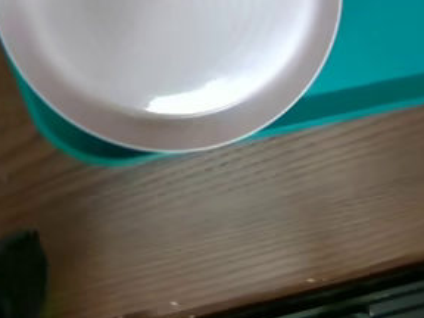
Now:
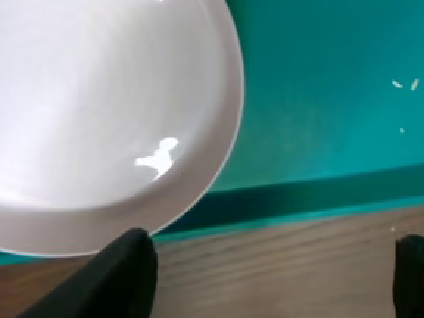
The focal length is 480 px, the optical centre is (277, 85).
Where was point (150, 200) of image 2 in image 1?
[255, 103]
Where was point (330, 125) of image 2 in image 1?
[393, 36]
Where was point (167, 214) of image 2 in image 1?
[267, 114]
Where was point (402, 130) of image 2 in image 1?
out of view
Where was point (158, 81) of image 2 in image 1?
[263, 4]
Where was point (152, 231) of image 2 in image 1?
[262, 125]
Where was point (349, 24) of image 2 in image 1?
out of view
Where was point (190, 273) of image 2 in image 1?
[276, 166]
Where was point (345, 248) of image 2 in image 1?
[398, 138]
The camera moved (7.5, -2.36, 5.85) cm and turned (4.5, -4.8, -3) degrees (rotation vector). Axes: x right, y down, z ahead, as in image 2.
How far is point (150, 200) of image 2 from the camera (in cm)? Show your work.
In image 1: (255, 103)
Lens distortion: small
With the camera's turn undone = (255, 103) rotated by (-4.5, 4.8, 3) degrees = (293, 141)
Disparity in x = 293 - 150 = 143 px
Pixels from centre = 293 - 277 = 16 px
Depth = (focal length * move right - pixels from centre * move ahead) / disparity = (480 * 7.5 - 16 * 5.85) / 143 = (3600 - 93.6) / 143 = 3506.4 / 143 = 24.5 cm
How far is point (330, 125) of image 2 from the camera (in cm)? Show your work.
In image 1: (393, 36)
Lens distortion: small
With the camera's turn undone = (393, 36) rotated by (-4.5, 4.8, 3) degrees = (437, 80)
Disparity in x = 437 - 330 = 107 px
Pixels from centre = 437 - 277 = 160 px
Depth = (focal length * move right - pixels from centre * move ahead) / disparity = (480 * 7.5 - 160 * 5.85) / 107 = (3600 - 936) / 107 = 2664 / 107 = 24.9 cm
